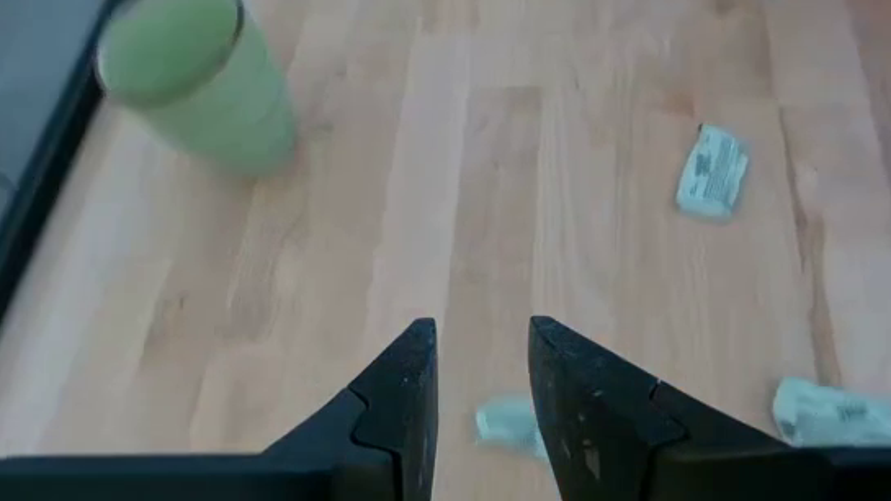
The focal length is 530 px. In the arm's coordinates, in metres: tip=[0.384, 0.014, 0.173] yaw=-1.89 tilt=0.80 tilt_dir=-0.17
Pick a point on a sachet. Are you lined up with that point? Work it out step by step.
Sachet: at (507, 423)
Where the gripper would land if lowered straight down: (502, 426)
Offset right in the image ≈ 0.003 m
Offset up in the image ≈ 0.001 m
Image right, in the arm's axes = (cos(yaw), sin(yaw)) = (cos(-1.89), sin(-1.89)) = (-0.314, -0.949)
Image up, in the arm's axes = (-sin(yaw), cos(yaw)) = (0.949, -0.314)
Move = offset right · image right + offset up · image up = 0.003 · (-0.314, -0.949) + 0.001 · (0.949, -0.314) = (0.000, -0.003) m
Target = tip + move = (0.384, 0.014) + (0.000, -0.003) = (0.384, 0.011) m
Distance to move = √(0.000² + (-0.003)²) = 0.003 m
Lined up (within 0.02 m)? 0.003 < 0.02, so yes
